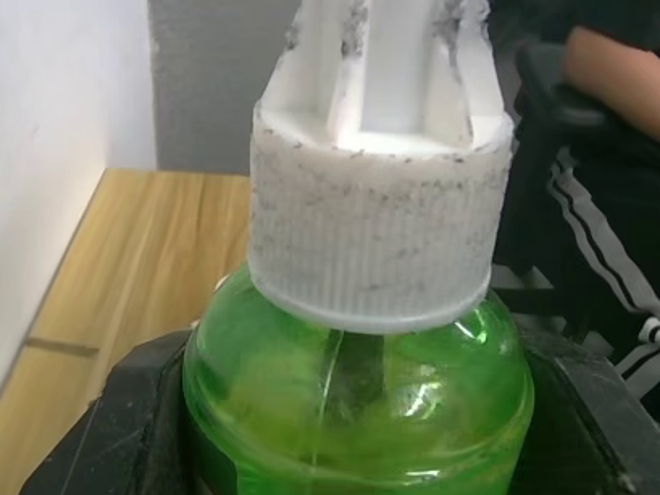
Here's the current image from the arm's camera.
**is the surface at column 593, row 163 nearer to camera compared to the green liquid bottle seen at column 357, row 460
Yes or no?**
No.

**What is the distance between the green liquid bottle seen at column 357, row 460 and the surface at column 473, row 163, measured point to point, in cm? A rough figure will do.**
Around 3 cm.

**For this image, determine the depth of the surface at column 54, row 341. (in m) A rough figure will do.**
Looks like 0.37 m.

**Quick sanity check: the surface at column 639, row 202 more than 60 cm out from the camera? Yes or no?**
Yes.

